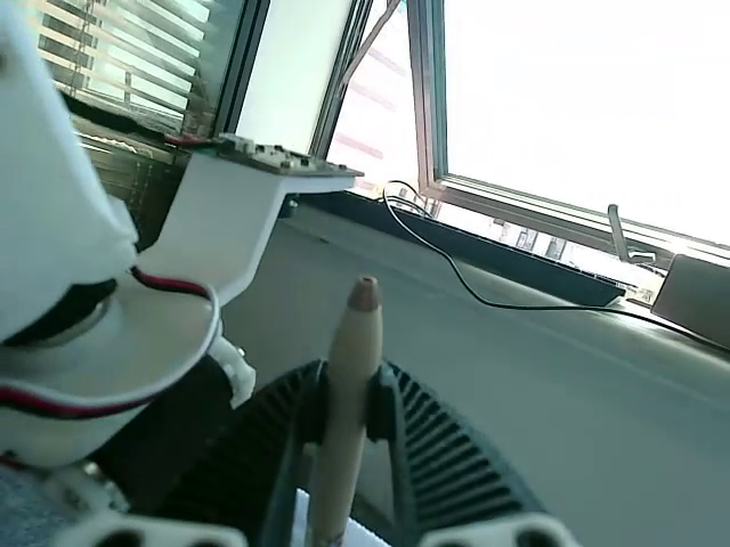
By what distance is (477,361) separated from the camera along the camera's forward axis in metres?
0.442

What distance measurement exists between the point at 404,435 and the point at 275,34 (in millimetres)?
604

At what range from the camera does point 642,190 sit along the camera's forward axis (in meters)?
0.717

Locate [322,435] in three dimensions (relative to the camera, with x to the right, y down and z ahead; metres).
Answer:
(-0.014, 0.039, 0.124)

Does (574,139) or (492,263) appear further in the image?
(574,139)

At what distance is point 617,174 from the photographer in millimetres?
727

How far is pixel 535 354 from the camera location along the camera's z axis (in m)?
0.410

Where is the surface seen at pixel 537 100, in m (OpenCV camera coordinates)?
(0.228, -0.249, 0.740)

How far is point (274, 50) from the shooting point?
1.996 feet

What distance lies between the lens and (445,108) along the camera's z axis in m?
0.836

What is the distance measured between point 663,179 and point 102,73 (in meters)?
0.689

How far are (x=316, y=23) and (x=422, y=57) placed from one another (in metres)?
0.190

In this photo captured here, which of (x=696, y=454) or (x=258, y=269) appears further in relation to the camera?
(x=258, y=269)

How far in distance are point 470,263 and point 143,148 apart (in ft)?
1.347

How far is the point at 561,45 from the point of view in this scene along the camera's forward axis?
26.80 inches

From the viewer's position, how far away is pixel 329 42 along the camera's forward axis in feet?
2.185

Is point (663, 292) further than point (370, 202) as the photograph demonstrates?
No
